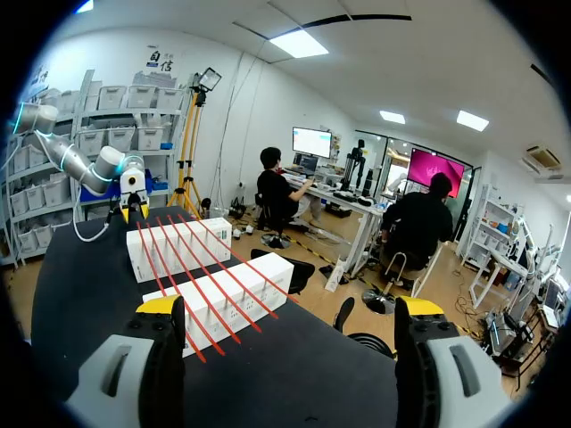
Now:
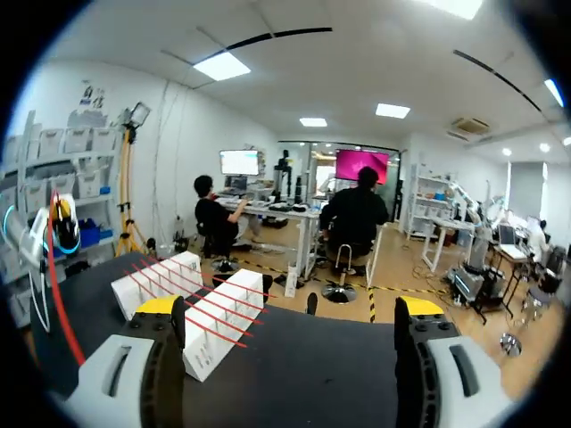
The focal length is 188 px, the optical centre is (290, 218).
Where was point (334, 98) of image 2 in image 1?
[415, 95]
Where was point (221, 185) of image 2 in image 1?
[290, 160]
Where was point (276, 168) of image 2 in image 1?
[349, 156]
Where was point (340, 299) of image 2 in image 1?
[378, 308]
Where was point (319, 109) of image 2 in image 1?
[398, 103]
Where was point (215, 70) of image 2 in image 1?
[291, 47]
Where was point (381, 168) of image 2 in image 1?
[455, 179]
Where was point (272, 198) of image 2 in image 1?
[339, 185]
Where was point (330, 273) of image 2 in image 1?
[378, 278]
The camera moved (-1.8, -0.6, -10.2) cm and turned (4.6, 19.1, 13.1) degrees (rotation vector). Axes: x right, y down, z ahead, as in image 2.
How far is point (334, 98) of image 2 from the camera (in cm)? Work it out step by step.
Match in image 1: (415, 95)
Lens distortion: too large to triangulate
Depth ≈ 283.8 cm
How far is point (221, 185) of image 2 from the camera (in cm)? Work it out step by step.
Match in image 1: (290, 160)
Lens distortion: small
Without the rotation = (290, 160) rotated by (-4.6, -19.1, -13.1) degrees = (214, 182)
Parallax in x = 214 − 221 = -7 px, too small to triangulate
Depth ≈ 373.2 cm
